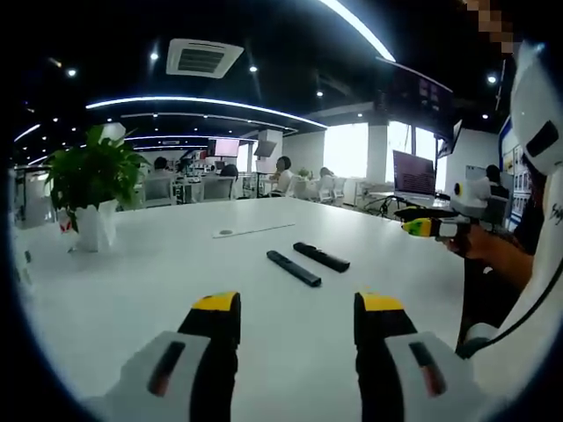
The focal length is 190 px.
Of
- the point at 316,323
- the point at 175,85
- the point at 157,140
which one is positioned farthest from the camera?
the point at 157,140

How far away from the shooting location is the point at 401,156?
83.0 centimetres

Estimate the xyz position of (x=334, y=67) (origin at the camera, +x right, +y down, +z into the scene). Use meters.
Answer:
(0.703, -2.515, 2.378)

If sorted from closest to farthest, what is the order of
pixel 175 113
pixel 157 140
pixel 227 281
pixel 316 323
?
pixel 316 323
pixel 227 281
pixel 175 113
pixel 157 140

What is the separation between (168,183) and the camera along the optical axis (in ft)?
6.790

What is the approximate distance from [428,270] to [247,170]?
615.2 centimetres

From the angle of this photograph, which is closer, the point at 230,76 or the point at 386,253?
the point at 386,253

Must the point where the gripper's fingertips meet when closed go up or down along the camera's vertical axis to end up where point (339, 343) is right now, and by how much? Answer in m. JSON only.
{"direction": "down", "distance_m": 0.103}

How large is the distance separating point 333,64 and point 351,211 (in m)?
2.860

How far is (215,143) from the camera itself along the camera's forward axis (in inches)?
123.37

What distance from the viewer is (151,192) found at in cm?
196.1

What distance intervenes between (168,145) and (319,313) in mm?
7054

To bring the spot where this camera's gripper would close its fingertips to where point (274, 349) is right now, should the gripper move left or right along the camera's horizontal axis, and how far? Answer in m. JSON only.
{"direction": "left", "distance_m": 0.019}

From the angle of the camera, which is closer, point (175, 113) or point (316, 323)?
point (316, 323)

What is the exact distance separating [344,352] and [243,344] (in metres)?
0.115

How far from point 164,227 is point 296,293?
0.525m

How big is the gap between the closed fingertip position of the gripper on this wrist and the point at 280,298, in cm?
16.0

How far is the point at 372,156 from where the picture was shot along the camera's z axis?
4.483 metres

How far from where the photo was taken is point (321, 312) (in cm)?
23.2

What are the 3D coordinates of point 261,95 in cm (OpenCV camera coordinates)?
(-73.5, -271.0, 356.6)

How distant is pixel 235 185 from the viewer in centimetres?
232.4

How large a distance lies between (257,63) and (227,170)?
201.5 cm

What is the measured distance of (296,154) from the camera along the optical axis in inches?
243.86

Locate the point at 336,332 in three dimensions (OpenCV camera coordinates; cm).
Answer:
(5.3, 14.9, 19.2)

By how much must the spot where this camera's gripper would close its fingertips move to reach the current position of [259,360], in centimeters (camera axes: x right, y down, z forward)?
(-3.3, 10.4, 2.3)

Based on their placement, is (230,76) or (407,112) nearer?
(407,112)

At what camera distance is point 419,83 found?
0.651 m
